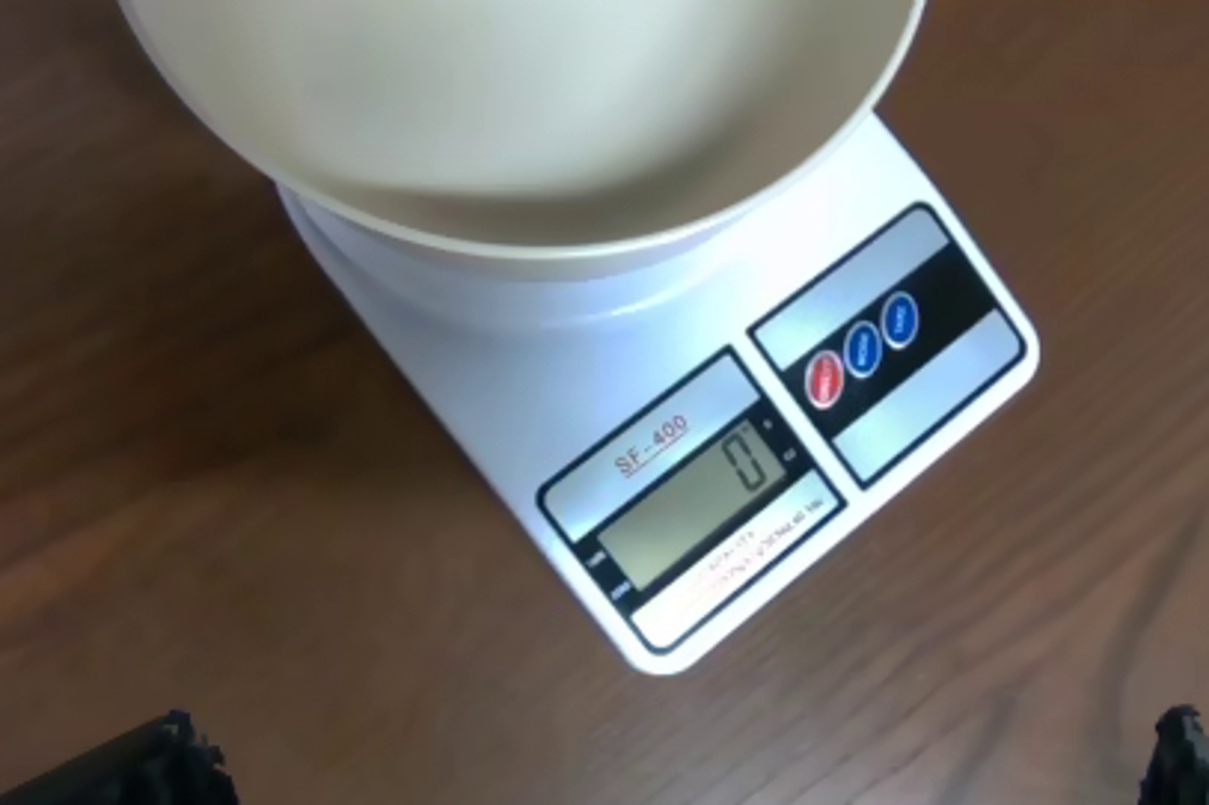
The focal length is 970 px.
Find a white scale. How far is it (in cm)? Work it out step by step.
Position in the image: (693, 405)
Opposite edges: (464, 447), (881, 126)
Size in the image = √((881 - 464)² + (447 - 126)²) = 526 px
Physical size ≈ 15.0 cm
Distance = focal length · physical size / size in the image = 970 · 15.0 / 526 = 27.7 cm
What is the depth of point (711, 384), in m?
0.263
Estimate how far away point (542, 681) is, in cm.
26.4
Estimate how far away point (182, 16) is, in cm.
19.0
